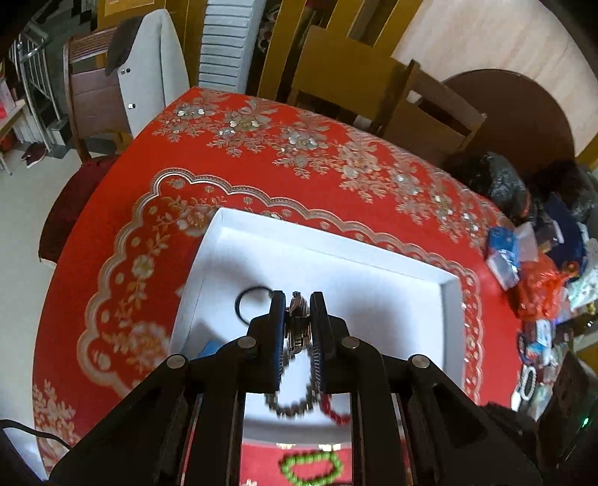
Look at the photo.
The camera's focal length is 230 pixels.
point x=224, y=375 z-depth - 60 millimetres
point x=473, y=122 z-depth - 592 millimetres
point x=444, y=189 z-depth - 431 millimetres
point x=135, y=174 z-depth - 244 millimetres
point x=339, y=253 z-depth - 262 millimetres
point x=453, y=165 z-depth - 766 millimetres
